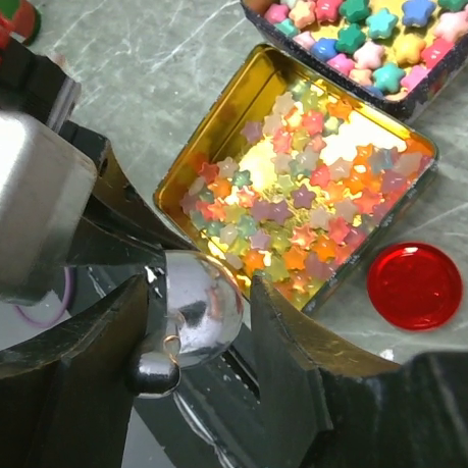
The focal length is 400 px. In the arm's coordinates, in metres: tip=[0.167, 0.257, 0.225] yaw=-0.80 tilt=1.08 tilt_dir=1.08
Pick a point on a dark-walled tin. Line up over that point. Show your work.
Dark-walled tin: pixel (336, 81)
Where the gripper would land: (320, 285)
Error right in the image ~ 0.018 m
Error up in the image ~ 0.154 m
Image right, in the arm's axes = (cos(yaw), sin(yaw)) = (cos(-0.80), sin(-0.80)) = (0.697, -0.717)
Image up, in the arm's axes = (-sin(yaw), cos(yaw)) = (0.717, 0.697)
Move = error right * image right + error up * image up = 0.018 * (0.697, -0.717) + 0.154 * (0.717, 0.697) = (0.123, 0.094) m
Goal = tip + move = (0.167, 0.257) + (0.123, 0.094) = (0.290, 0.351) m
Length of the move = sqrt(0.123**2 + 0.094**2) = 0.155 m
Lined up to begin with (within 0.02 m)? 0.155 >= 0.02, so no
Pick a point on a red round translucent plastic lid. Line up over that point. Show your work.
Red round translucent plastic lid: pixel (414, 286)
Where the gripper would land: (320, 285)
Error right in the image ~ 0.059 m
Error up in the image ~ -0.001 m
Image right, in the arm's axes = (cos(yaw), sin(yaw)) = (cos(-0.80), sin(-0.80)) = (0.697, -0.717)
Image up, in the arm's axes = (-sin(yaw), cos(yaw)) = (0.717, 0.697)
Move = error right * image right + error up * image up = 0.059 * (0.697, -0.717) + (-0.001) * (0.717, 0.697) = (0.040, -0.043) m
Goal = tip + move = (0.167, 0.257) + (0.040, -0.043) = (0.207, 0.214) m
Length of the move = sqrt(0.040**2 + (-0.043)**2) = 0.059 m
Lined up to begin with (within 0.02 m)? 0.059 >= 0.02, so no
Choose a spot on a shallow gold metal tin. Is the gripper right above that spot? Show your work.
Shallow gold metal tin: pixel (202, 137)
Where the gripper would land: (320, 285)
Error right in the image ~ -0.103 m
Error up in the image ~ 0.132 m
Image right, in the arm's axes = (cos(yaw), sin(yaw)) = (cos(-0.80), sin(-0.80)) = (0.697, -0.717)
Image up, in the arm's axes = (-sin(yaw), cos(yaw)) = (0.717, 0.697)
Move = error right * image right + error up * image up = -0.103 * (0.697, -0.717) + 0.132 * (0.717, 0.697) = (0.023, 0.166) m
Goal = tip + move = (0.167, 0.257) + (0.023, 0.166) = (0.190, 0.423) m
Length of the move = sqrt(0.023**2 + 0.166**2) = 0.168 m
Lined up (within 0.02 m)? 0.168 >= 0.02, so no
